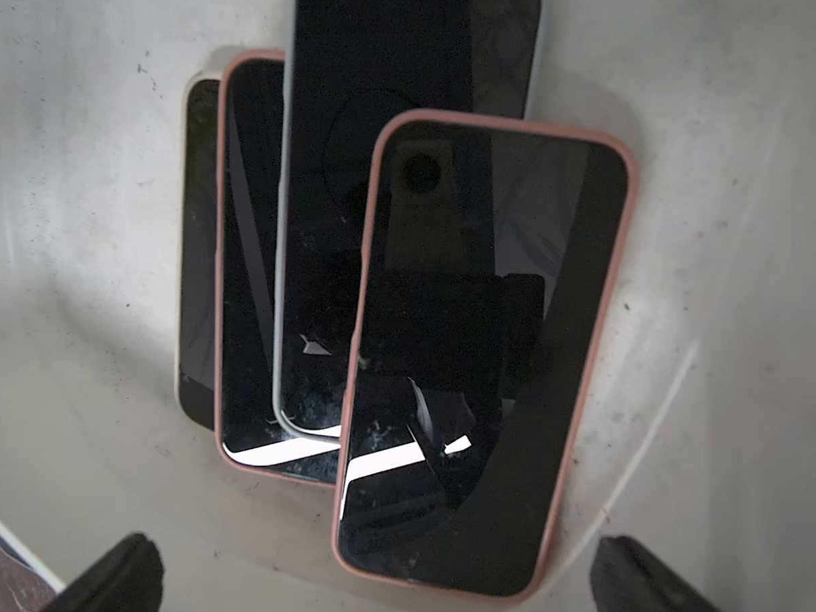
Q: How far off are the gripper fingertips from the pink-cased phone at pixel (447, 117)? Give it in centimeters.
A: About 10 centimetres straight-line.
